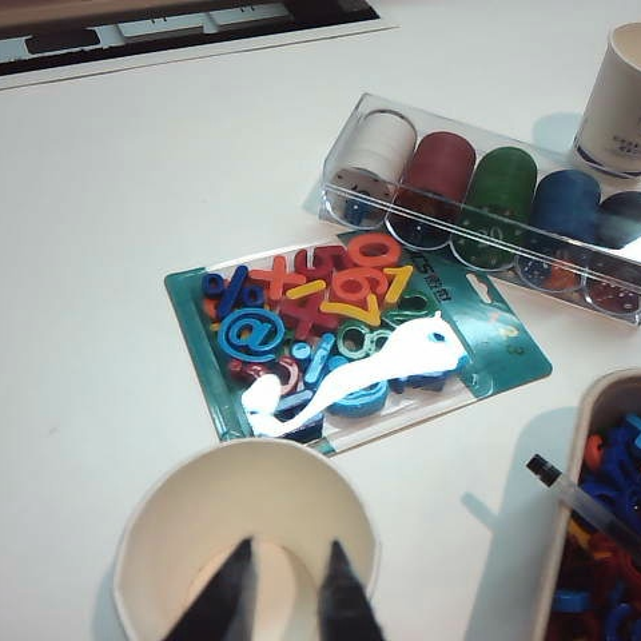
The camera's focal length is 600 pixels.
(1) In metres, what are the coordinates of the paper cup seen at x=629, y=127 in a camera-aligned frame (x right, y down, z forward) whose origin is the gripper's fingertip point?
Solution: (0.186, -0.161, 0.291)
